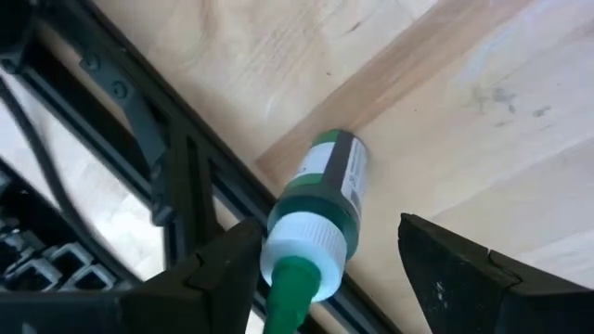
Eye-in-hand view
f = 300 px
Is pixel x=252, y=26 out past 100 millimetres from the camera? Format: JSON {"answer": true}
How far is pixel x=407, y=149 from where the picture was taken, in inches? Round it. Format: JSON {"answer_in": 7}
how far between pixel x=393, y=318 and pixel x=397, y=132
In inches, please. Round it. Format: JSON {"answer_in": 6}
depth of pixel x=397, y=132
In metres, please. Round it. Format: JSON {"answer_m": 0.17}
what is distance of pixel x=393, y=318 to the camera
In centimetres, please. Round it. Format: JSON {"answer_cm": 24}
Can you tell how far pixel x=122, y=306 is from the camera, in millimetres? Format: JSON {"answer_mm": 37}
